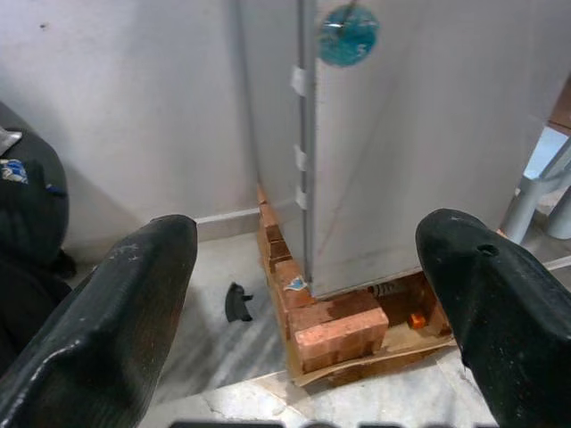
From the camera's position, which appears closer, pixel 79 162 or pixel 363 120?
pixel 363 120

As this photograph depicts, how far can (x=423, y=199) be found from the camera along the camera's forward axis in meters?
0.632

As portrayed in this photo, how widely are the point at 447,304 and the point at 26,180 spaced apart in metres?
0.689

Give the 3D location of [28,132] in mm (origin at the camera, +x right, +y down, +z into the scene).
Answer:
(-579, -185, 810)

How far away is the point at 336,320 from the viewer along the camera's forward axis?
0.796 m

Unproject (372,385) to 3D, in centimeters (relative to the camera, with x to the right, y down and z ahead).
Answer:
(19.2, 38.3, 81.2)

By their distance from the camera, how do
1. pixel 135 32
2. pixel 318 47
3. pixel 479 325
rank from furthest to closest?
pixel 135 32
pixel 318 47
pixel 479 325

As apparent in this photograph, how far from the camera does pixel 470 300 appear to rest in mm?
77

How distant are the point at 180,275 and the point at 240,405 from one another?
822mm

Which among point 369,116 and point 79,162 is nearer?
point 369,116

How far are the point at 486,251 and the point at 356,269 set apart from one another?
642 mm

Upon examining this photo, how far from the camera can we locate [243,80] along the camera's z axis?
90.6 centimetres

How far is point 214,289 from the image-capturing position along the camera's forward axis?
1.026 m

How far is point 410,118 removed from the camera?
1.703ft

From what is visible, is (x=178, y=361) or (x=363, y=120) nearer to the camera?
(x=363, y=120)

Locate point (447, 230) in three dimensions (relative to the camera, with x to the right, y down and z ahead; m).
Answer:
(0.040, 0.004, 0.090)

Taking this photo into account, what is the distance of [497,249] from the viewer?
2.96 inches

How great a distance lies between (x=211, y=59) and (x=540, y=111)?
0.684 m

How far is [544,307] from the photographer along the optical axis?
0.061m

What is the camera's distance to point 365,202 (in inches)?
23.52

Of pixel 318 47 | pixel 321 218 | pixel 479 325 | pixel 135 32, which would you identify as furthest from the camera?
pixel 135 32

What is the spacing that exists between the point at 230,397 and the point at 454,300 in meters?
0.838

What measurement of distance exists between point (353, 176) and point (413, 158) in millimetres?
101
